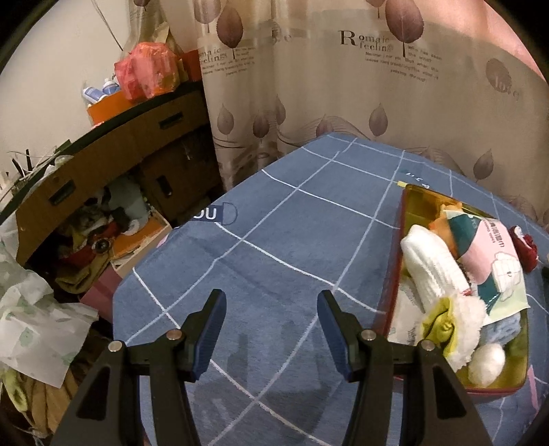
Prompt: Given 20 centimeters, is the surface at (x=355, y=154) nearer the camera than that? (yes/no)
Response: no

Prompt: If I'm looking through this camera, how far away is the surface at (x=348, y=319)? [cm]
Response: 8.6

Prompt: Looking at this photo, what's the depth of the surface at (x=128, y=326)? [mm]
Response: 173

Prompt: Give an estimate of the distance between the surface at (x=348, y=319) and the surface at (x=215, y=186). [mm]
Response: 862

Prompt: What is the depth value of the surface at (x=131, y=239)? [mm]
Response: 696

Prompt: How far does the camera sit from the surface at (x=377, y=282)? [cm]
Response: 18.9

